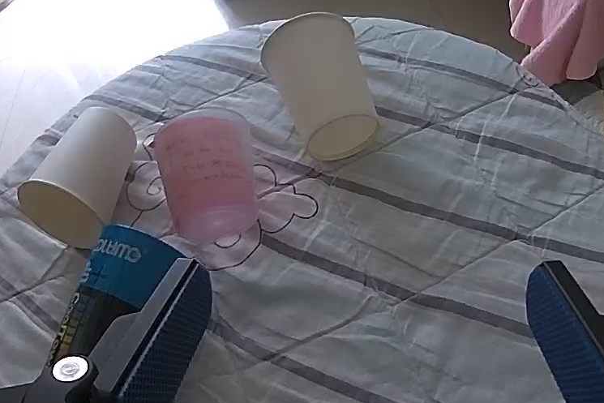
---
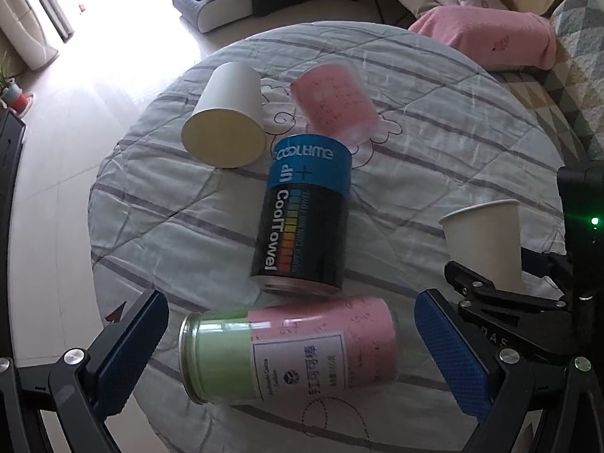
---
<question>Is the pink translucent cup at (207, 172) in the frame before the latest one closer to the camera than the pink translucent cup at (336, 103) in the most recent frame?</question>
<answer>no</answer>
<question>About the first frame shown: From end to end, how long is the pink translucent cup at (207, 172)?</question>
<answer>8.5 cm</answer>
